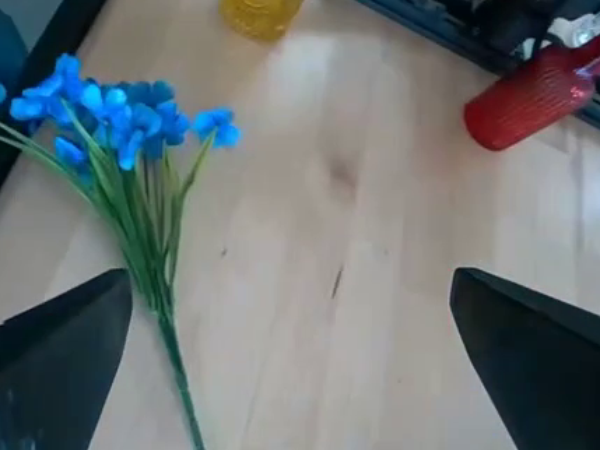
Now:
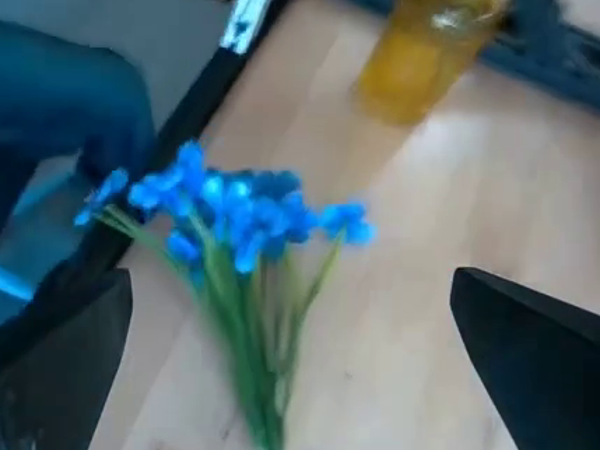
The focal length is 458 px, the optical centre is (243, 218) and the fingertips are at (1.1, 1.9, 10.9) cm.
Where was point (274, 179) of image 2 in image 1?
[150, 88]
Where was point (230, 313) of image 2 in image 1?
[118, 206]
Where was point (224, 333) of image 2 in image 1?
[114, 223]
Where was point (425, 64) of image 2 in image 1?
out of view
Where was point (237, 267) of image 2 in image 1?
[121, 165]
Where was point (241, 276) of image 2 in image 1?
[125, 172]
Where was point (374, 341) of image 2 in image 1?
[245, 225]
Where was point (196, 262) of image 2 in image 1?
[83, 164]
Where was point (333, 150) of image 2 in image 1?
[202, 62]
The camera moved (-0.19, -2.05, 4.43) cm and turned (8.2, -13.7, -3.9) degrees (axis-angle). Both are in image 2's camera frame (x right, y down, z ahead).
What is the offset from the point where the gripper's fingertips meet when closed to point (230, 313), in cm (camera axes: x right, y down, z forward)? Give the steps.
Match in image 1: (118, 206)
Lens distortion: small
With the camera's turn undone = (118, 206) rotated by (-8.2, 13.7, 3.9) degrees = (229, 267)
Parallax in y = 267 - 313 = -46 px
Pixels from centre = 267 - 218 = 49 px
Depth = (focal length · move down - pixels from centre · move ahead) / parallax = (458 · (-2.05) - 49 · 4.43) / (-46) = (-938.9 - 217.07) / (-46) = -1155.97 / (-46) = 25.1 cm
Right of the camera = (x - centre x) · depth / focal length = (230 - 243) · 25.1 / 458 = -0.7 cm
Down from the camera = (y - centre y) · depth / focal length = (313 - 218) · 25.1 / 458 = 5.2 cm
Offset = (right, down, depth) - fingertips = (-0.7, 5.2, 25.1) - (1.1, 1.9, 10.9) = (-1.8, 3.3, 14.2) cm
Would closing now pinch that exact spot? no
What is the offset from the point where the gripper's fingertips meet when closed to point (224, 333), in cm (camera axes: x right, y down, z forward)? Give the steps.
Match in image 1: (114, 223)
Lens distortion: small
With the camera's turn undone = (114, 223) rotated by (-8.2, 13.7, 3.9) degrees = (224, 283)
Parallax in y = 283 - 333 = -50 px
Pixels from centre = 283 - 218 = 65 px
Depth = (focal length · move down - pixels from centre · move ahead) / parallax = (458 · (-2.05) - 65 · 4.43) / (-50) = (-938.9 - 287.95) / (-50) = -1226.85 / (-50) = 24.5 cm
Right of the camera = (x - centre x) · depth / focal length = (224 - 243) · 24.5 / 458 = -1.0 cm
Down from the camera = (y - centre y) · depth / focal length = (333 - 218) · 24.5 / 458 = 6.2 cm
Offset = (right, down, depth) - fingertips = (-1.0, 6.2, 24.5) - (1.1, 1.9, 10.9) = (-2.1, 4.3, 13.6) cm
Would closing now pinch that exact spot? no
